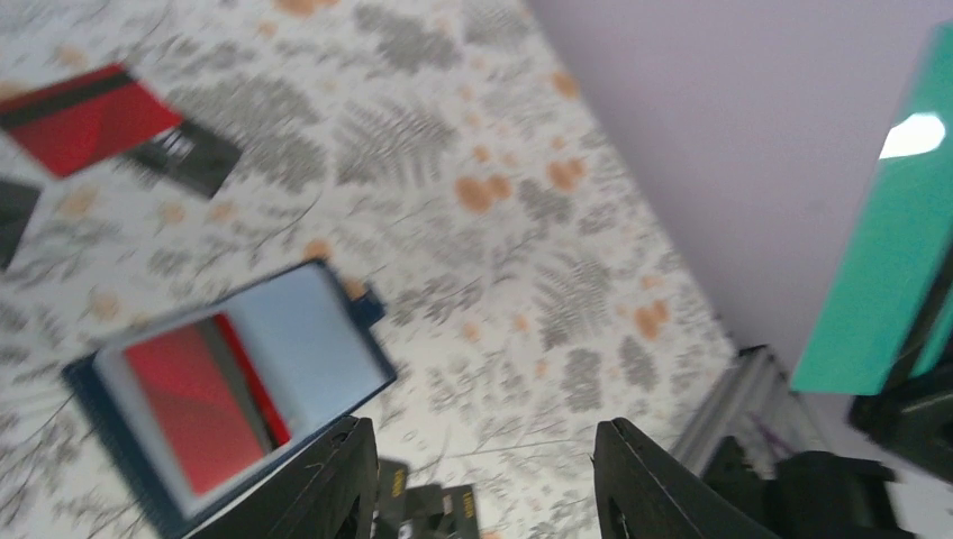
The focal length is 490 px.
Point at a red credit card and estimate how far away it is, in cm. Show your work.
Location: (81, 120)
Opposite edges: (21, 144), (147, 91)
Span in pixels = √((147 - 21)² + (144 - 91)²) = 137 px
True span ≈ 7.8 cm
Depth = focal length · true span / span in pixels = 490 · 7.8 / 137 = 27.9 cm
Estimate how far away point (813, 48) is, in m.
0.558
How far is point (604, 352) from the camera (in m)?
0.491
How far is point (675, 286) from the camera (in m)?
0.625
